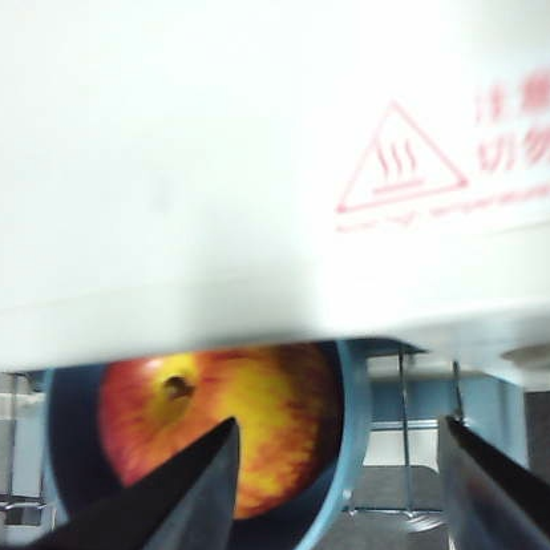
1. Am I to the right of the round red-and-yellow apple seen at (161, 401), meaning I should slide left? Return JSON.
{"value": true}
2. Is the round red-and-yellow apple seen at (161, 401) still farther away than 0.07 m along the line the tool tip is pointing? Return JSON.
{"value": false}
